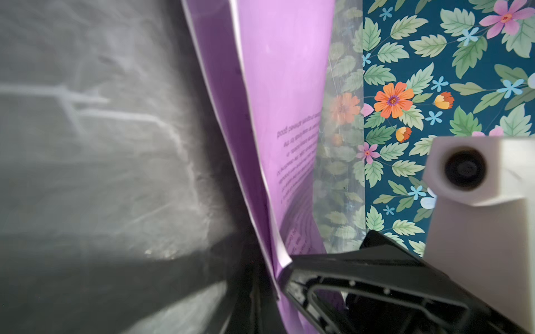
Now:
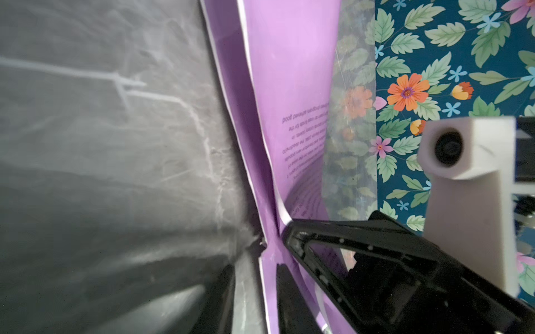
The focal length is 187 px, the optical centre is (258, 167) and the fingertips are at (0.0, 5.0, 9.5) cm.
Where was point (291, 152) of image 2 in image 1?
[285, 172]
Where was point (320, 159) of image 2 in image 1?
[311, 172]
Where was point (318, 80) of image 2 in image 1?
[313, 85]
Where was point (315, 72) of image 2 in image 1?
[311, 75]
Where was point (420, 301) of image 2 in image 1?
out of view
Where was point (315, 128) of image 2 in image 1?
[308, 140]
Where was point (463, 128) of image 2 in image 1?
[486, 149]
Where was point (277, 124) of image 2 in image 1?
[272, 139]
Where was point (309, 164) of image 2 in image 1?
[302, 181]
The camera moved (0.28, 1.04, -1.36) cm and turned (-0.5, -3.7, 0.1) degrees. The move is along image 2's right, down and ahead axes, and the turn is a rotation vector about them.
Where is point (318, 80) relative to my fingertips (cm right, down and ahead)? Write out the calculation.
In image 1: (313, 85)
Lens distortion: small
Corrected for the turn = (313, 85) rotated by (0.5, 3.7, -0.1) degrees = (326, 81)
Disparity in x = 326 − 318 = 8 px, too small to triangulate
Depth ≈ 12.5 cm
Right of the camera ≈ 4.0 cm
Down from the camera ≈ -5.5 cm
Offset = (right, down, depth) − fingertips = (4.0, -5.5, 12.5) − (0.0, 5.0, 9.5) = (4.0, -10.5, 3.0) cm
Between the fingers? no
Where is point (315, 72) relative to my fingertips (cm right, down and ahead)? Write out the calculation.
In image 1: (311, 75)
Lens distortion: small, but non-square pixels can throw off triangulation
Depth ≈ 12.0 cm
Right of the camera ≈ 3.6 cm
Down from the camera ≈ -5.7 cm
Offset = (right, down, depth) − fingertips = (3.6, -5.7, 12.0) − (0.0, 5.0, 9.5) = (3.6, -10.7, 2.5) cm
Between the fingers? no
